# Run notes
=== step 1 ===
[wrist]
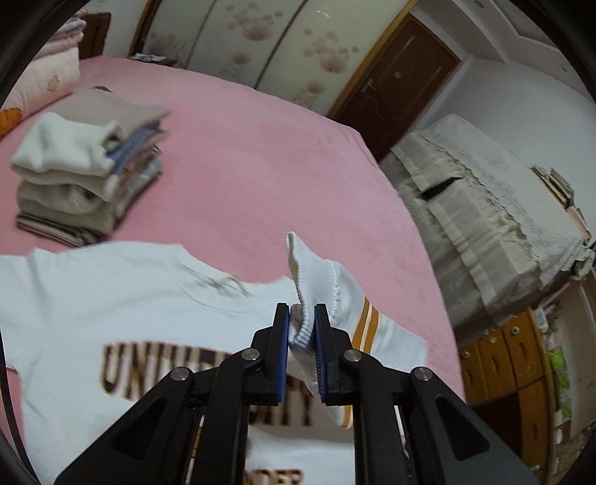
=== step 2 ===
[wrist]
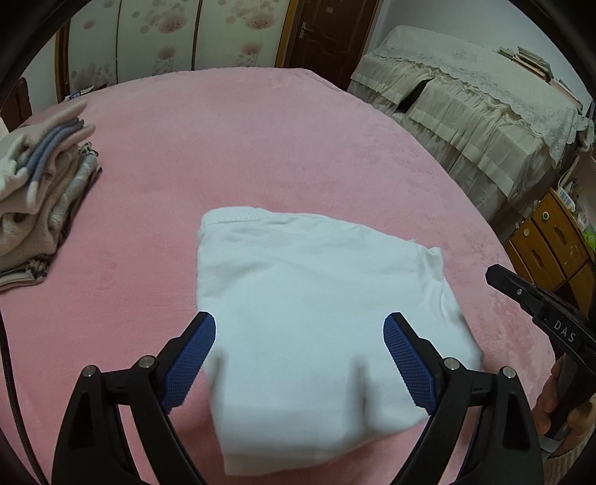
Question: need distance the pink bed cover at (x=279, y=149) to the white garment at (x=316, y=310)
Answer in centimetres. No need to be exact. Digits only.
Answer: 31

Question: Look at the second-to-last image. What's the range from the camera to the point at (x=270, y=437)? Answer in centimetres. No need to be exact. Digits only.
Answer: 21

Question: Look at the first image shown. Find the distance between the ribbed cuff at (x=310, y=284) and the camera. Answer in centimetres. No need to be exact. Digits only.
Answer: 13

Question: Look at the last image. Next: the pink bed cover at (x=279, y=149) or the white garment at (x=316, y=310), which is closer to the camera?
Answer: white garment

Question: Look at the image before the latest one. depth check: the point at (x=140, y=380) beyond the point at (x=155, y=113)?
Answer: No

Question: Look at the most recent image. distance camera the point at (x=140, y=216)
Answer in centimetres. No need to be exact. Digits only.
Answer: 26

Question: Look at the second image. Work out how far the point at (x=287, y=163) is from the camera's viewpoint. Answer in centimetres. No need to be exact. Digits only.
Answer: 37

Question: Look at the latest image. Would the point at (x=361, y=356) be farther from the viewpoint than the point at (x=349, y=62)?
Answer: No

